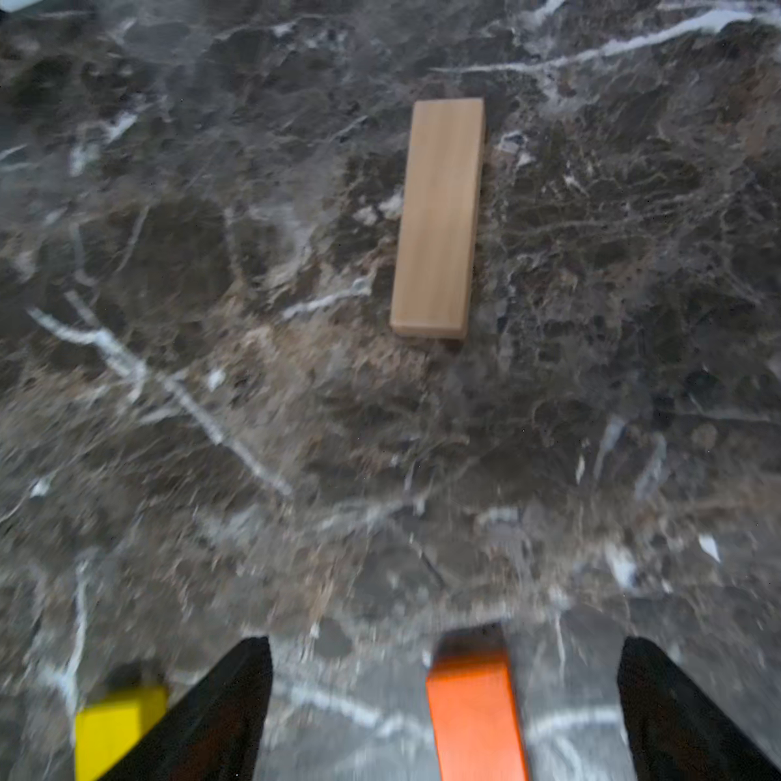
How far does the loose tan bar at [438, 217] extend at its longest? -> 9.2 centimeters.
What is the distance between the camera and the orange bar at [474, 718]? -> 14.8 centimeters.
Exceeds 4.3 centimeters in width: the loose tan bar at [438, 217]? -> No.
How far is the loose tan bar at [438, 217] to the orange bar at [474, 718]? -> 17.0 centimeters.
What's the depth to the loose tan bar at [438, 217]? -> 17.4 centimeters.
